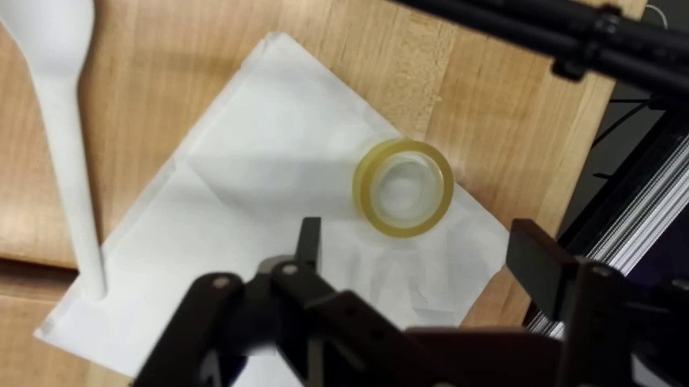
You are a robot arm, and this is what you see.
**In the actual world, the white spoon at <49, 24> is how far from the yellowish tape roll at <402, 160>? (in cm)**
roughly 15.0 cm

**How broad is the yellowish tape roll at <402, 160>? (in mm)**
roughly 49 mm

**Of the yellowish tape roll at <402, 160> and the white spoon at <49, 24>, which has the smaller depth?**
the white spoon

